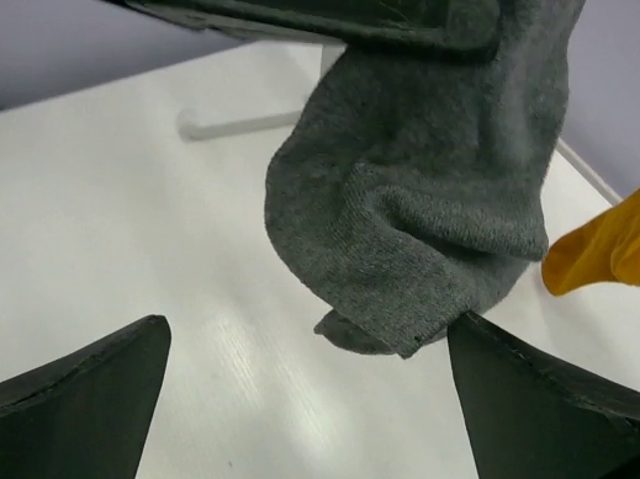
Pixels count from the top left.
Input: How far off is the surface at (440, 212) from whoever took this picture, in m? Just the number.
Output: 0.120
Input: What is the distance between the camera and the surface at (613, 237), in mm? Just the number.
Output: 376
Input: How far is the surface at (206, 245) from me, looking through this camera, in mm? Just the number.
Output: 510
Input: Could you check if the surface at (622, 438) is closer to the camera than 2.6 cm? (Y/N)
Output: N
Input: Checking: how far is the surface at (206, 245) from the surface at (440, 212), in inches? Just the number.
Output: 16.4
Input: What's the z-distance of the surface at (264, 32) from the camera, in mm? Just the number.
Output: 133
